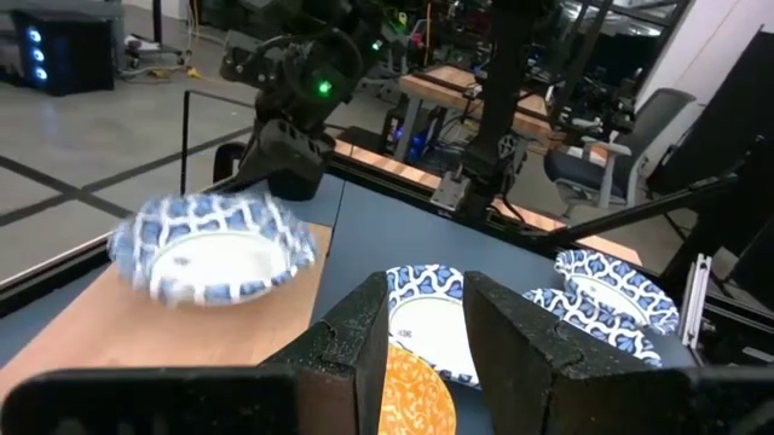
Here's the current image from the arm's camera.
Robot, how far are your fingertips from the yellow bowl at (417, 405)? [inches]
Approx. 11.2 in.
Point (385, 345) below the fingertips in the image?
Yes.
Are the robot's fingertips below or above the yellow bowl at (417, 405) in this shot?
Above.
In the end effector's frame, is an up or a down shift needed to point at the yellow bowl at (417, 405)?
Down.
